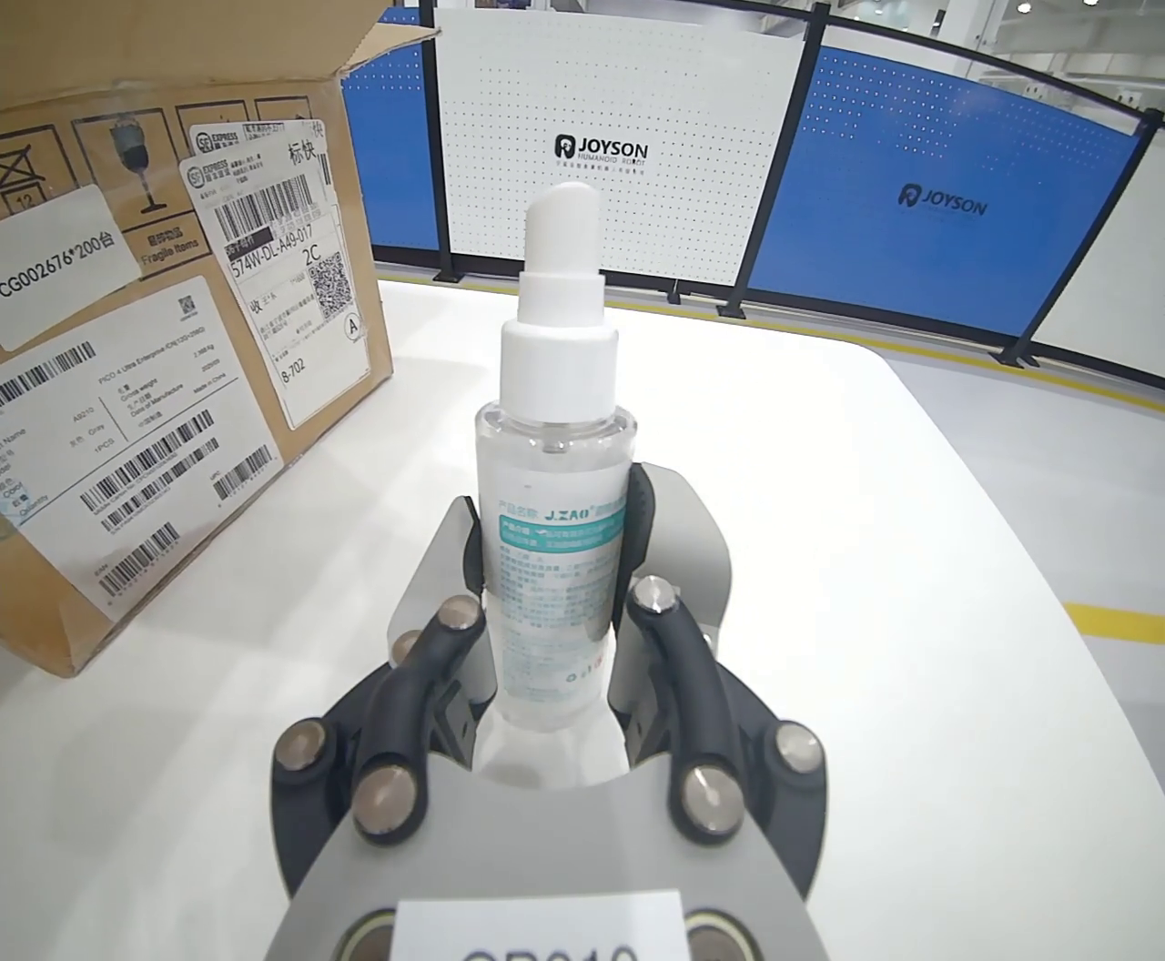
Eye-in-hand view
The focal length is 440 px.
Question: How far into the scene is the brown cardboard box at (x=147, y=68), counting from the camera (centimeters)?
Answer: 11.1 centimeters.

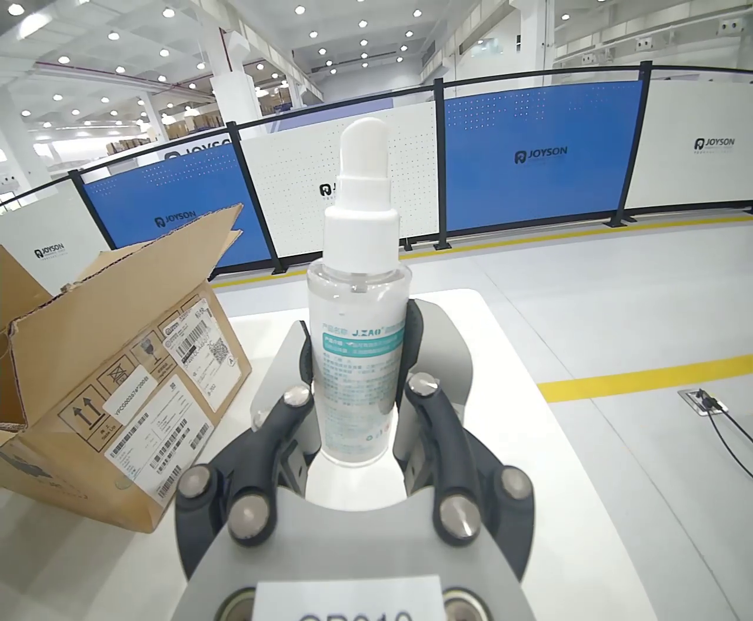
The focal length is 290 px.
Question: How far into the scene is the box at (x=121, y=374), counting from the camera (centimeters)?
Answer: 24.1 centimeters.

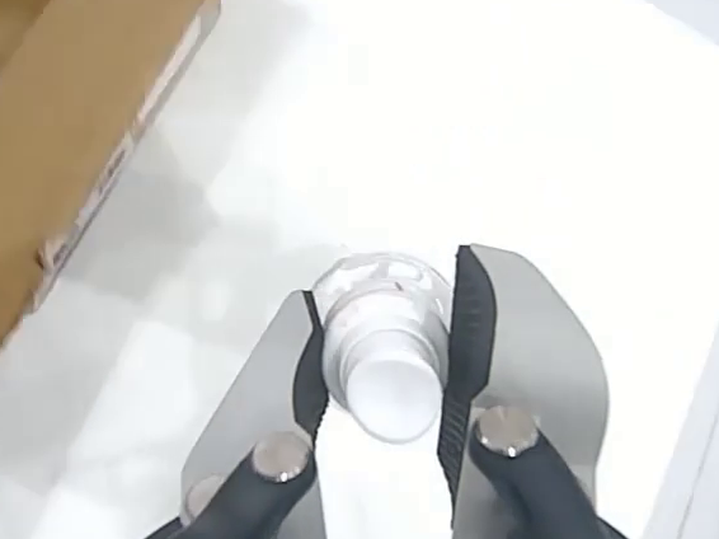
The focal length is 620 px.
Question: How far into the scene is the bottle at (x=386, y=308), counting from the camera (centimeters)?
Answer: 11.5 centimeters.

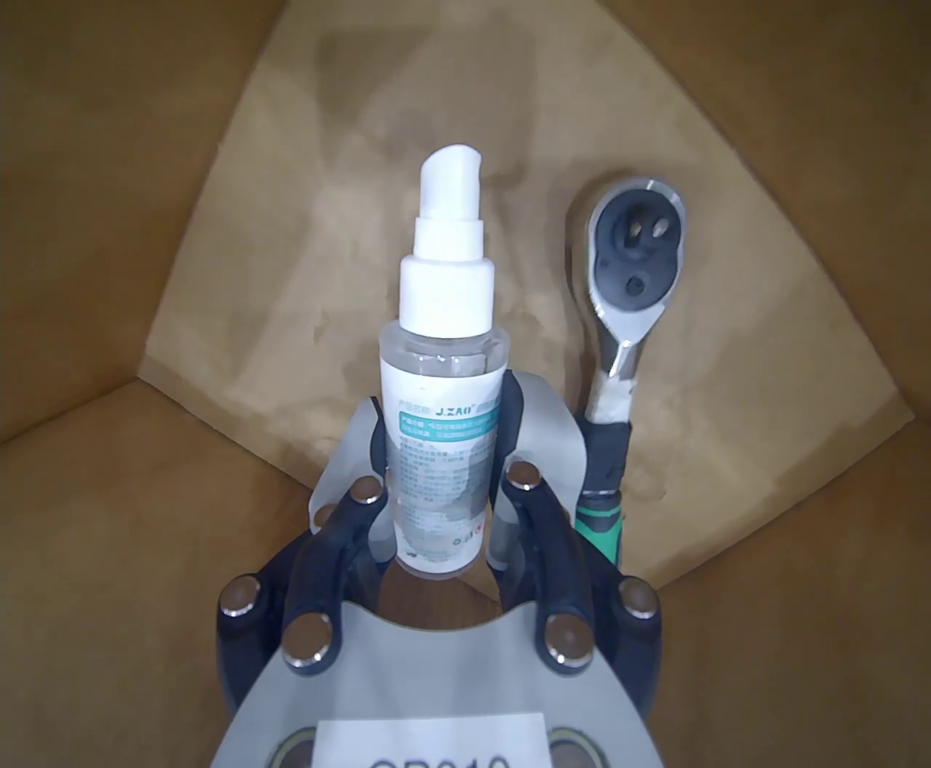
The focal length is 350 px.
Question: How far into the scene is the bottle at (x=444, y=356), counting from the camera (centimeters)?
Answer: 9.1 centimeters.

